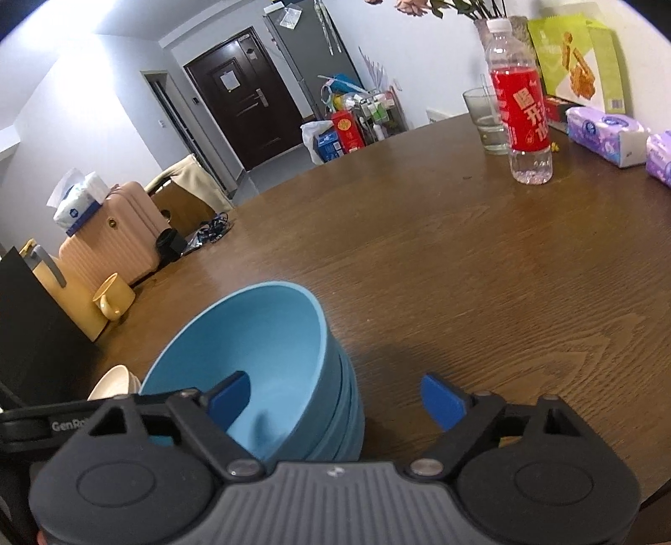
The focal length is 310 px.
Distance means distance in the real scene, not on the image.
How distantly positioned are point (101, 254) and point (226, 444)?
33.27 inches

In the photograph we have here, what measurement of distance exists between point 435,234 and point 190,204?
32.06 inches

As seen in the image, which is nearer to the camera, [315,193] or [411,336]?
[411,336]

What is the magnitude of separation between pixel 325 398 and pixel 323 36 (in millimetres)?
3314

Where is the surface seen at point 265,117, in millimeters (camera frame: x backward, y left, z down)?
(-4160, 1123, -2886)

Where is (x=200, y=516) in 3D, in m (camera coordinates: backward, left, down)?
(-0.040, 0.023, 0.036)

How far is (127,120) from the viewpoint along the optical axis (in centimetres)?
198.9

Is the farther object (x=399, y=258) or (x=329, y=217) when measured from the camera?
(x=329, y=217)

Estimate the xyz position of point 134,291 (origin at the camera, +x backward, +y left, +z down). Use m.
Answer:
(-0.714, 0.549, -0.030)

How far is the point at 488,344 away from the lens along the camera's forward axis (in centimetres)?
22.9

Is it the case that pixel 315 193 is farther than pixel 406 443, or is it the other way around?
pixel 315 193

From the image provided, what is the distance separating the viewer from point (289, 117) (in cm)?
420.6

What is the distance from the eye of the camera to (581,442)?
5.2cm

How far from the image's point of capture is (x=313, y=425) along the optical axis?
113 mm

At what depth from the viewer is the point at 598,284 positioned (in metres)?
0.210

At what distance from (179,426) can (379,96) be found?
2.230m

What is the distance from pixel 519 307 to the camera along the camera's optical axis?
0.238 metres

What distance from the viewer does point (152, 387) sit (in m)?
0.168

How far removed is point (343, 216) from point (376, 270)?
0.532 ft

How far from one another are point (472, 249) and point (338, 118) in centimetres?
183.8

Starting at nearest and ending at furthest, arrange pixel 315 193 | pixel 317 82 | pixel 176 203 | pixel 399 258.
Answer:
pixel 399 258 → pixel 315 193 → pixel 176 203 → pixel 317 82

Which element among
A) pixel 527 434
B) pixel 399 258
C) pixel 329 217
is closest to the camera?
pixel 527 434

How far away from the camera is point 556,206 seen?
29.8 centimetres
